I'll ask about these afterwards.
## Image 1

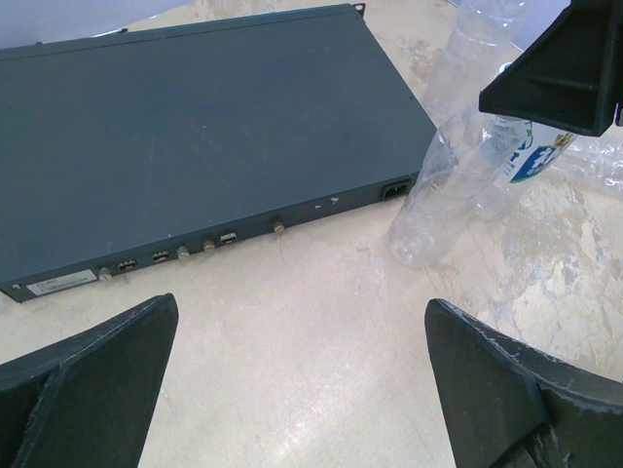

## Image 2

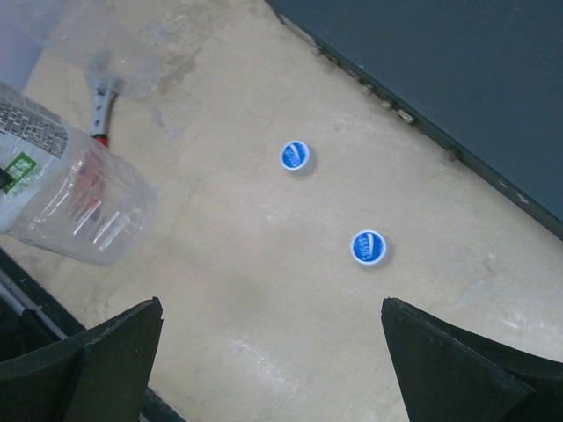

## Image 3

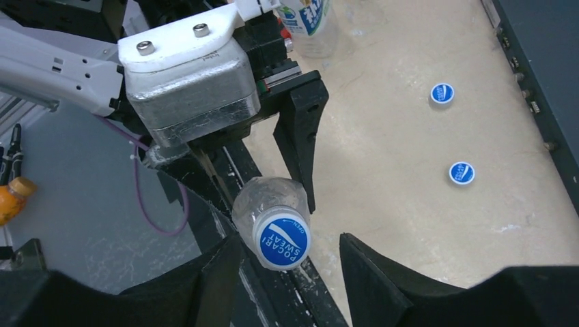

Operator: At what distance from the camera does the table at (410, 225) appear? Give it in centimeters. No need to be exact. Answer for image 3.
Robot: roughly 39 cm
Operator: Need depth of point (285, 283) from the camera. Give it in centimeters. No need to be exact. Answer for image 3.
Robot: roughly 42 cm
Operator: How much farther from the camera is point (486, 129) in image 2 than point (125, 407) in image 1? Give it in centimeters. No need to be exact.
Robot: 16 cm
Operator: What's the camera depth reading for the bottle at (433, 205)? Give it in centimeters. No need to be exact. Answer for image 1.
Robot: roughly 35 cm
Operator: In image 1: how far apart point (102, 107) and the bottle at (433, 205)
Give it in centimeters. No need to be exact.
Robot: roughly 35 cm
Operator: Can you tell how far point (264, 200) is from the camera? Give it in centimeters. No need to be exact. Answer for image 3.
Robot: roughly 19 cm
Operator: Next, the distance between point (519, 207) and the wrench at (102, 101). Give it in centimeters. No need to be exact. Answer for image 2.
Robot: roughly 48 cm
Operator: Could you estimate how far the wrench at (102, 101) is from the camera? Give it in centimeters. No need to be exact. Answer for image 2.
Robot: roughly 49 cm
